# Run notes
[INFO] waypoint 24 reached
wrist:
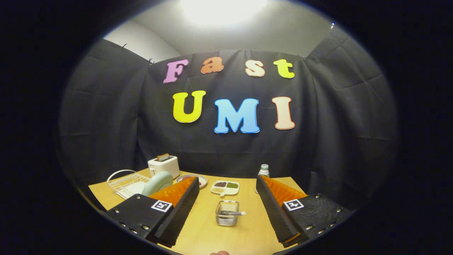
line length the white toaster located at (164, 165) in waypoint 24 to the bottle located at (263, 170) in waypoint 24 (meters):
0.55
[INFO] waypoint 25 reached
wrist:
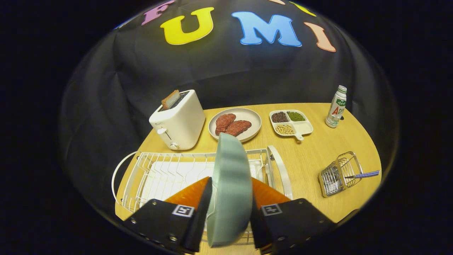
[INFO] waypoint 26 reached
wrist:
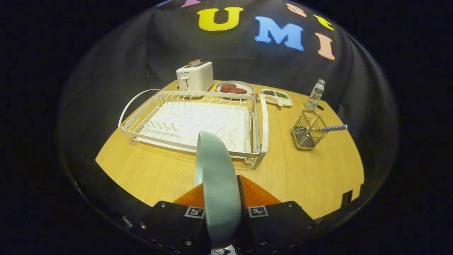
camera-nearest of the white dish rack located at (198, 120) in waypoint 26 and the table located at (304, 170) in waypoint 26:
table
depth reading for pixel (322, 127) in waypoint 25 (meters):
0.35
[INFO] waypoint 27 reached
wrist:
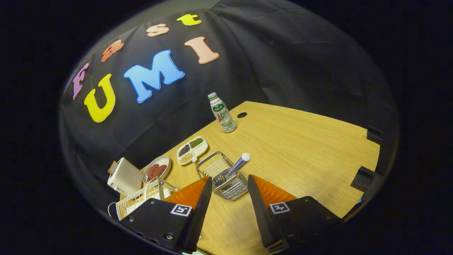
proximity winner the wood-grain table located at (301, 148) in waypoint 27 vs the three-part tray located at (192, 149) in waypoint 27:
wood-grain table
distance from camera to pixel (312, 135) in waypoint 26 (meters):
0.28
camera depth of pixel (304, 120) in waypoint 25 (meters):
0.38
